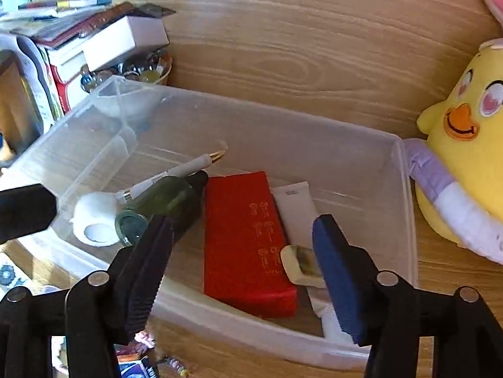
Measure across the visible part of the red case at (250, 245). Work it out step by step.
Real size: about 5.4 cm
Opposite edges: (204, 248), (286, 244)
Size in the image = sqrt((286 - 204)^2 + (248 - 244)^2) = 82 px
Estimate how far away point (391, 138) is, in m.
0.201
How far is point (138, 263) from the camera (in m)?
0.079
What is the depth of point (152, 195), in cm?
19.2
